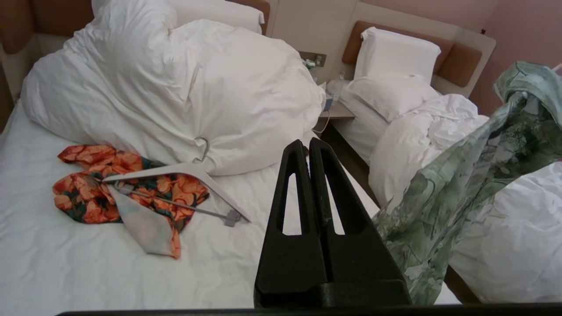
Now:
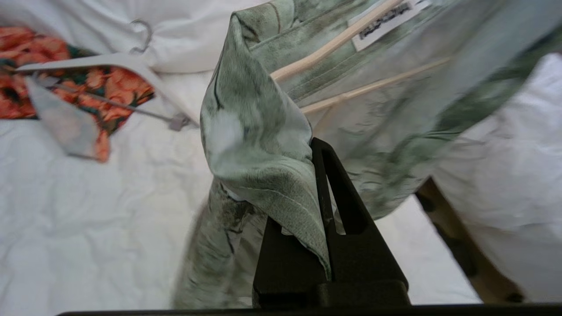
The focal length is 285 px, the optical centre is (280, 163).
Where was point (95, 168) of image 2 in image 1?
[171, 264]
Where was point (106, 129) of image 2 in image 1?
[177, 228]
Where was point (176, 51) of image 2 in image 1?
[229, 159]
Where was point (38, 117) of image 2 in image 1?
[121, 221]
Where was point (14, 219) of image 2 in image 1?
out of view
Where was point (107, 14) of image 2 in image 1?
[178, 134]
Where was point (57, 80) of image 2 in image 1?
[132, 187]
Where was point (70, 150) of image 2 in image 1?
[149, 249]
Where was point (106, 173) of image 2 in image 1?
[180, 268]
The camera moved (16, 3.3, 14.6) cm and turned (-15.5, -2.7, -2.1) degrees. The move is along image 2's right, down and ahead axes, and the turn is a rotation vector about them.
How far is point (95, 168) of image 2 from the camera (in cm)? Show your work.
Match in image 1: (171, 264)
Lens distortion: small
Corrected for the turn = (171, 264) rotated by (15.5, 2.7, 2.1) degrees = (189, 179)
Parallax in x = 189 - 95 = 94 px
Pixels from centre = 189 - 280 = -91 px
Depth = (focal length * move right - pixels from centre * move ahead) / parallax = (285 * 16 - (-91) * 14.6) / 94 = (4560 - (-1328.6)) / 94 = 5888.6 / 94 = 62.6 cm
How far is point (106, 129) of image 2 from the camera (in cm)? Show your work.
Match in image 1: (177, 228)
Lens distortion: small
Corrected for the turn = (177, 228) rotated by (15.5, 2.7, 2.1) degrees = (193, 146)
Parallax in x = 193 - 106 = 87 px
Pixels from centre = 193 - 280 = -87 px
Depth = (focal length * move right - pixels from centre * move ahead) / parallax = (285 * 16 - (-87) * 14.6) / 87 = (4560 - (-1270.2)) / 87 = 5830.2 / 87 = 67.0 cm
